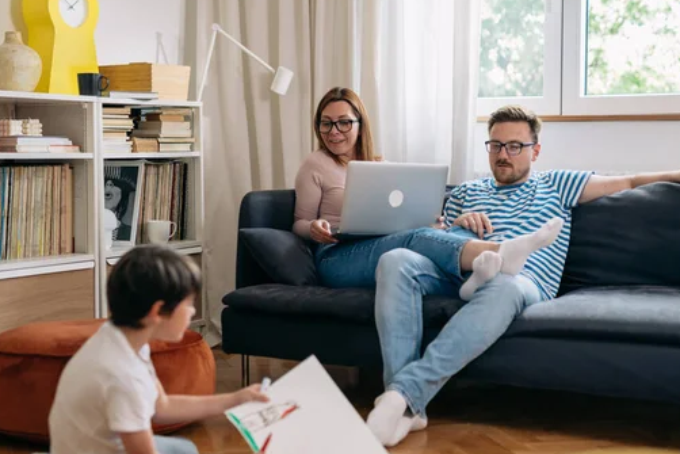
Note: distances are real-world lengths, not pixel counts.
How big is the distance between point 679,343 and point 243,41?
8.69 ft

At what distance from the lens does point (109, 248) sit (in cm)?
401

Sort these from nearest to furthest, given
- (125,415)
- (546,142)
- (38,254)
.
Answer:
(125,415)
(38,254)
(546,142)

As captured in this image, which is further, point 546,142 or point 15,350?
point 546,142

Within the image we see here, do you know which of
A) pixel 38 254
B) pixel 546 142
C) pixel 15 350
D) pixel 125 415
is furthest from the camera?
pixel 546 142

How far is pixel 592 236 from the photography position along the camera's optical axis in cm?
369

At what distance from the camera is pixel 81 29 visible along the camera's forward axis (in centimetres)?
408

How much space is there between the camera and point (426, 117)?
458cm

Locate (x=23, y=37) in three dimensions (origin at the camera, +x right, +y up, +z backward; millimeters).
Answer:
(-1218, 730, -4100)

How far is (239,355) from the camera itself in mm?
4439

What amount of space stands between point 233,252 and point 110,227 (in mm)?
932

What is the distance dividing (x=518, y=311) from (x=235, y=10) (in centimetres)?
227

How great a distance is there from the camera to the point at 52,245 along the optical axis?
12.7 feet

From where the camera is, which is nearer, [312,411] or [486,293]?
[312,411]

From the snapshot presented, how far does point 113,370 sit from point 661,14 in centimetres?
312

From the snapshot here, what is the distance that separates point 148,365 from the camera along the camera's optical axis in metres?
2.01

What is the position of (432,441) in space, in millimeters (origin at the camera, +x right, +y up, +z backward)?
(277, -639, -3179)

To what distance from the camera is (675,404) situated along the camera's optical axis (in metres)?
3.65

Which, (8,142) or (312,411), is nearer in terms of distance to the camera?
(312,411)

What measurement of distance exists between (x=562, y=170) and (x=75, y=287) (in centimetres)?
189

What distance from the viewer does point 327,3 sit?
4.78 m

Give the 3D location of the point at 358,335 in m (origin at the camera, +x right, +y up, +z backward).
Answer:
(0.06, -0.35, -3.48)

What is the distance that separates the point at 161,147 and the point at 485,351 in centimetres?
167
